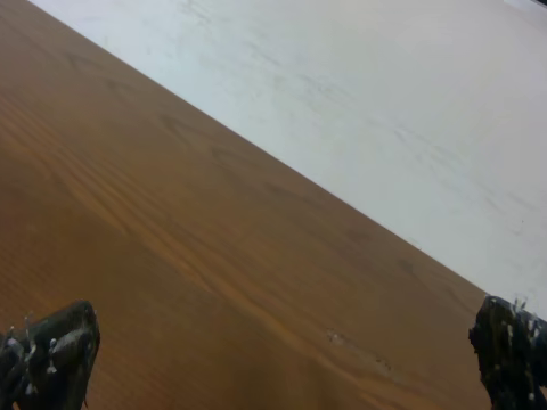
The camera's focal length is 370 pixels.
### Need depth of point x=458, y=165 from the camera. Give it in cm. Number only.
55.0

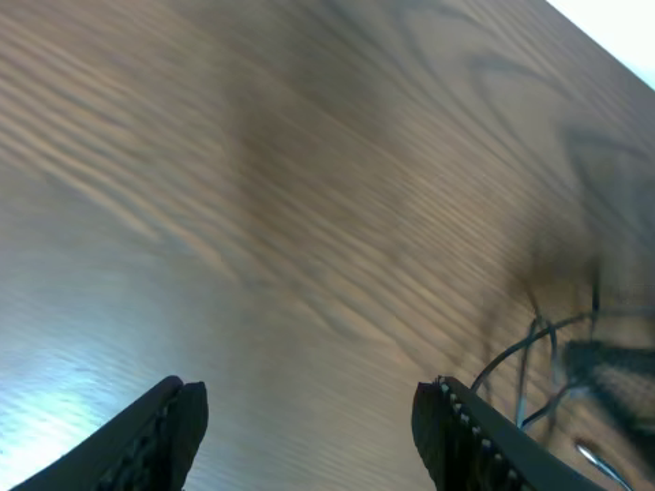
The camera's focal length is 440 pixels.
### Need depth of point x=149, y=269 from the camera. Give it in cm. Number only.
28.6

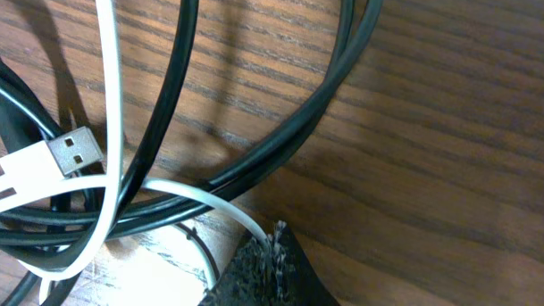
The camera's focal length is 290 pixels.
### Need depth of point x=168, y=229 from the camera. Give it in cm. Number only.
10.1

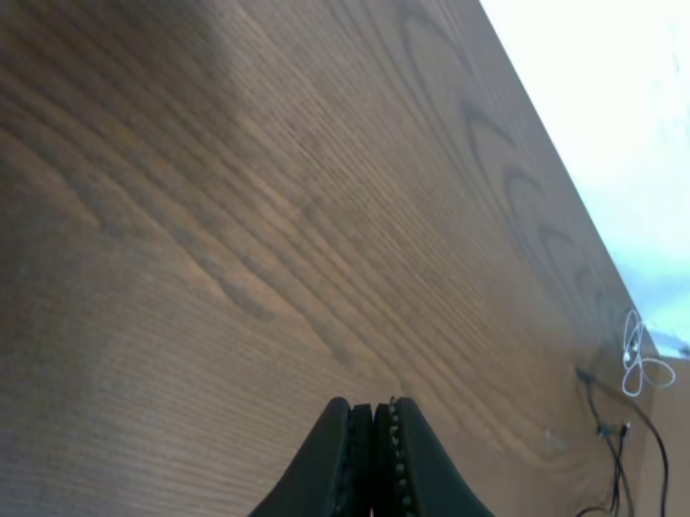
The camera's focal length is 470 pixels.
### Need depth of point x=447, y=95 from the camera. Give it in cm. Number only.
39.0

